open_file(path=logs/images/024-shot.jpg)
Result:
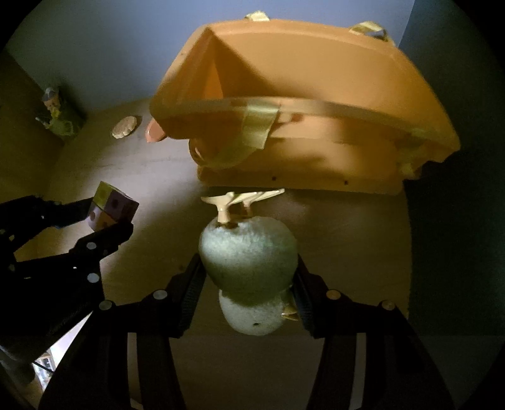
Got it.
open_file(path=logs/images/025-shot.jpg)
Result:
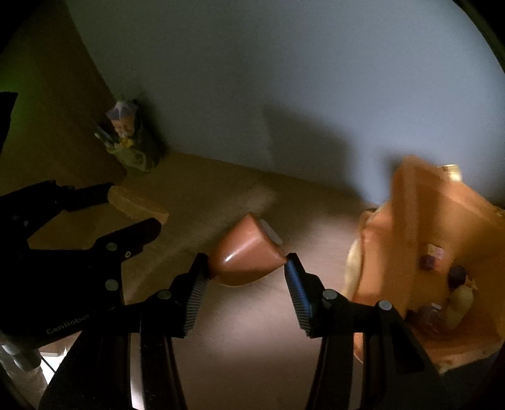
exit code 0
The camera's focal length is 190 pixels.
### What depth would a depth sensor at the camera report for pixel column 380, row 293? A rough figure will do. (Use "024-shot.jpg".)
18 centimeters.

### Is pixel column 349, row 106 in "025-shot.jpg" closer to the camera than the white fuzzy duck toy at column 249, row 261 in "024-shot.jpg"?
No.

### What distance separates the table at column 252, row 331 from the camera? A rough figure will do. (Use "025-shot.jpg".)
20 centimeters.

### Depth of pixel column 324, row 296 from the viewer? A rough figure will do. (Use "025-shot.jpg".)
8 centimeters.

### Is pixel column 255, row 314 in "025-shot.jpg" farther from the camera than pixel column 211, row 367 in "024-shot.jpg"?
Yes.

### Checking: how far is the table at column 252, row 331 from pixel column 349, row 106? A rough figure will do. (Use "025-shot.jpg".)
27 centimeters.

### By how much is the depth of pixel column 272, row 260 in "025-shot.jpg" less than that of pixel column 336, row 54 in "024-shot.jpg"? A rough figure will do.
8 centimeters.

